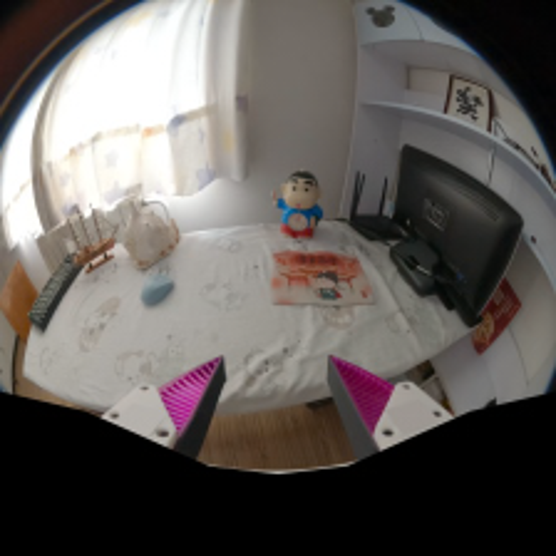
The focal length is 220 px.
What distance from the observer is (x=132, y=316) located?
0.433 metres

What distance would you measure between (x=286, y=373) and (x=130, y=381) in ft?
1.035

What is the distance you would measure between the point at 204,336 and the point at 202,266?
0.760 feet

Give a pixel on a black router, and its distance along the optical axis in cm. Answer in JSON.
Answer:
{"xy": [376, 227], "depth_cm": 75.6}

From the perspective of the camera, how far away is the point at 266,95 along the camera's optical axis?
620mm

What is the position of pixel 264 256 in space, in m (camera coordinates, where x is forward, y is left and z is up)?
(0.635, 0.041, 0.060)

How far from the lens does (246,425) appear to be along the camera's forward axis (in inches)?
36.13

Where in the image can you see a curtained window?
(137,112)

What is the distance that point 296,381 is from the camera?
366mm

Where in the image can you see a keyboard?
(55, 296)

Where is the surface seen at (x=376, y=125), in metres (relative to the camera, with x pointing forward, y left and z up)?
(0.715, -0.438, 0.680)

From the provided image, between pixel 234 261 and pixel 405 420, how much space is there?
0.583 meters

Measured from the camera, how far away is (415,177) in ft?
1.682

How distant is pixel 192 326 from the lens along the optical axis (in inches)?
17.24

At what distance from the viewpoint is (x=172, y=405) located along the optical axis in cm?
8.2

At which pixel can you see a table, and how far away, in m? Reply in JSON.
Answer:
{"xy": [224, 348], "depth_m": 0.406}

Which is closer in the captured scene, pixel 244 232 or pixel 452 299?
pixel 452 299

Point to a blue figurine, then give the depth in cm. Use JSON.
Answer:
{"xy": [299, 207], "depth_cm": 62.2}

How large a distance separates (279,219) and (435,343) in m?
0.842

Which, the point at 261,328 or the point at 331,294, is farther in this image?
the point at 331,294

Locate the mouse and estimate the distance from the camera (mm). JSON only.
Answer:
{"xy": [160, 291], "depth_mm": 476}

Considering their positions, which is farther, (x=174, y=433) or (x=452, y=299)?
(x=452, y=299)

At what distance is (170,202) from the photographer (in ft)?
2.752
